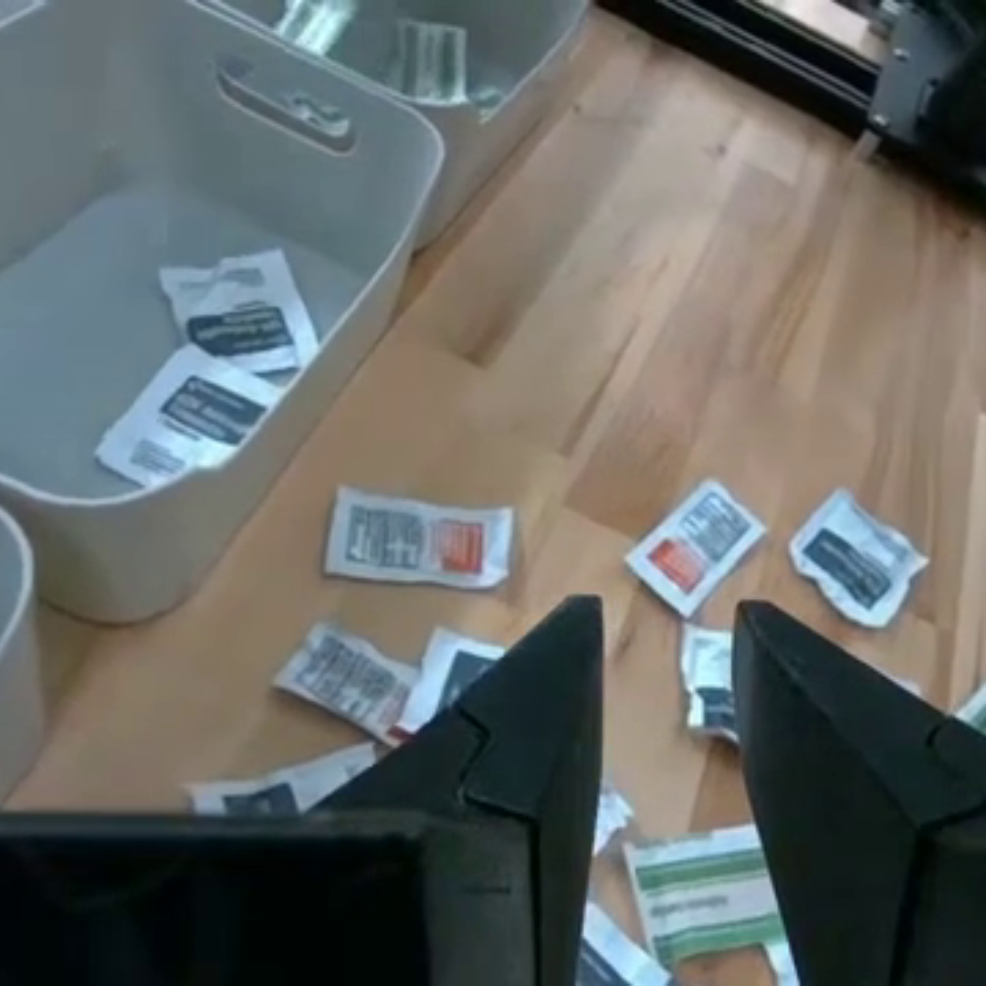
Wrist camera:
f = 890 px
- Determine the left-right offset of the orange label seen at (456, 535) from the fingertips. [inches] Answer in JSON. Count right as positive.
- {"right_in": -2.4}
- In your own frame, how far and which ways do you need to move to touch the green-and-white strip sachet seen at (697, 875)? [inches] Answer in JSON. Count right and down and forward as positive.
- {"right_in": 0.8, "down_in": 5.9, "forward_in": 4.8}
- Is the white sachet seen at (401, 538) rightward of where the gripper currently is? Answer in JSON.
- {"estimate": false}
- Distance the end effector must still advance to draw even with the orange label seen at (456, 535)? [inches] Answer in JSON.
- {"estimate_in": 7.8}
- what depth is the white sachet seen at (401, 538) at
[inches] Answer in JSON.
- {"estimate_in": 12.3}
